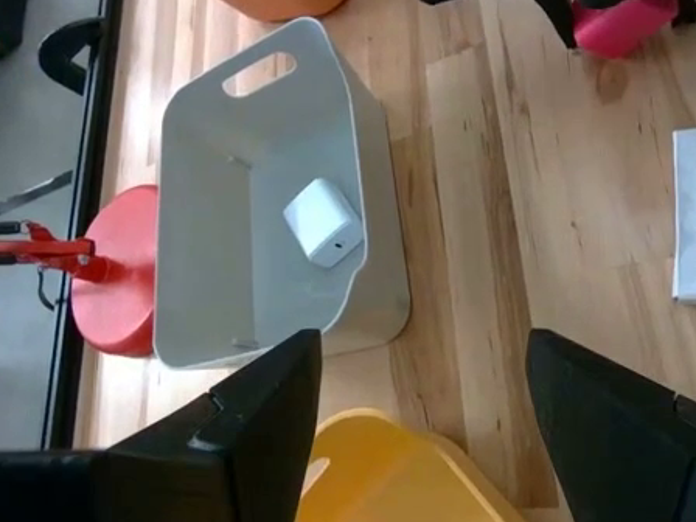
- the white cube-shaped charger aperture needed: 4 cm
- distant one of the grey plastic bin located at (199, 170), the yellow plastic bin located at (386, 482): the grey plastic bin
